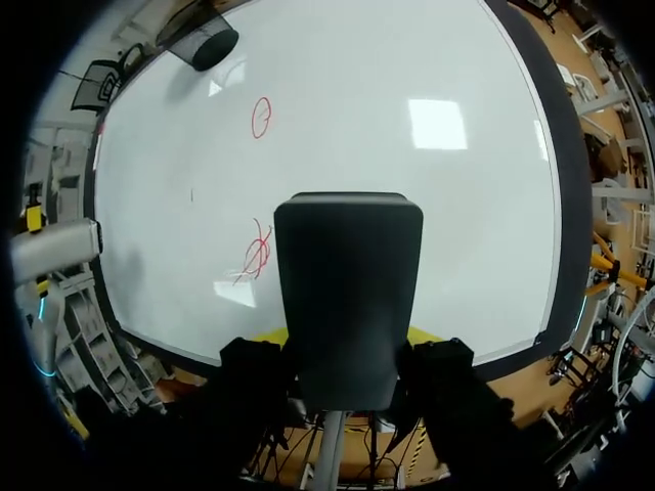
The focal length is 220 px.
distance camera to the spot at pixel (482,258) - 18.7 centimetres
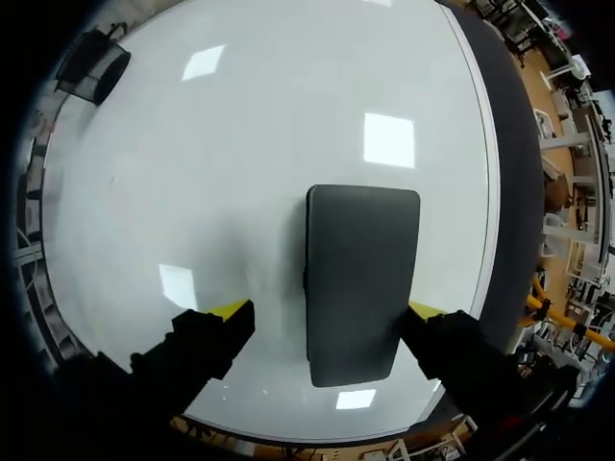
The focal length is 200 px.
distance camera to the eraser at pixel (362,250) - 7.9 centimetres
